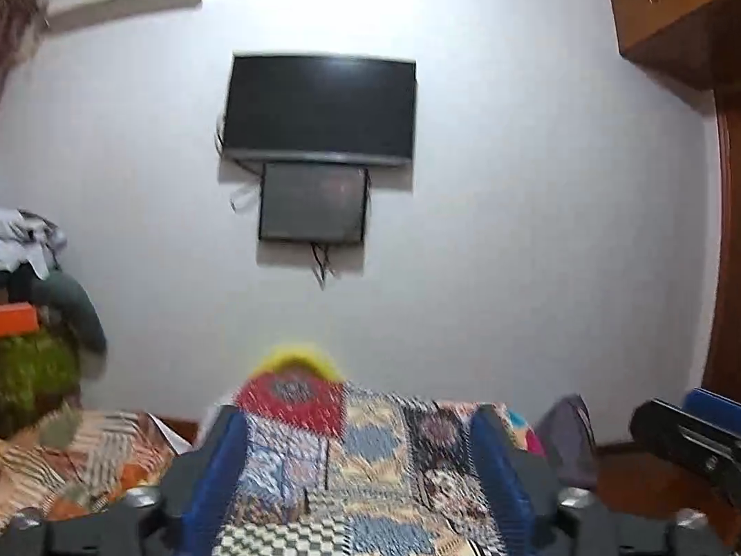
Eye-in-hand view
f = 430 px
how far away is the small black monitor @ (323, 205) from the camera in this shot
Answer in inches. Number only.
59.9
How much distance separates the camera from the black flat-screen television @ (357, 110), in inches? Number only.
58.3
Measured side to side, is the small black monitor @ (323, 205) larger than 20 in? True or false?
False
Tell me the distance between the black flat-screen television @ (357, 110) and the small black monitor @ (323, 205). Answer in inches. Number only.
15.2
